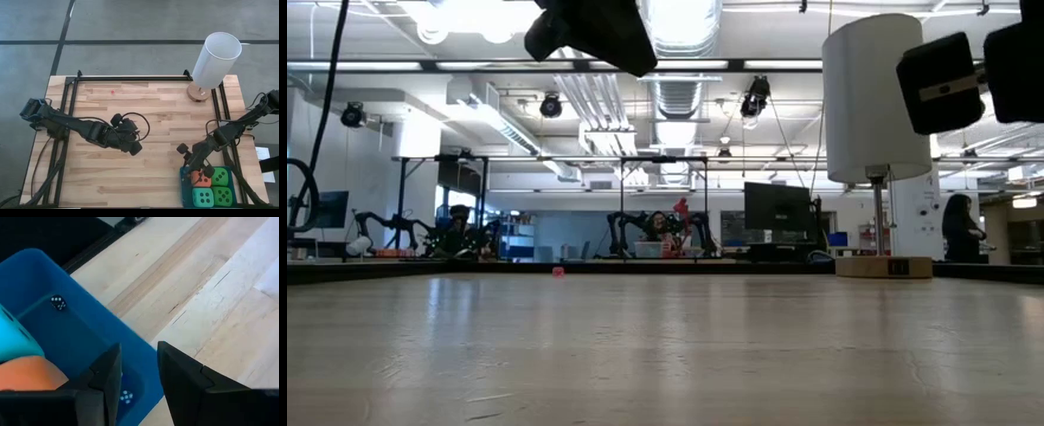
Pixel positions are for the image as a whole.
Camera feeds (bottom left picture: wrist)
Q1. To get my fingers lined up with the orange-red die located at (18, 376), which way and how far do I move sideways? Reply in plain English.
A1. The lateral offset of the orange-red die located at (18, 376) from the gripper fingertips is 7.6 cm to the left.

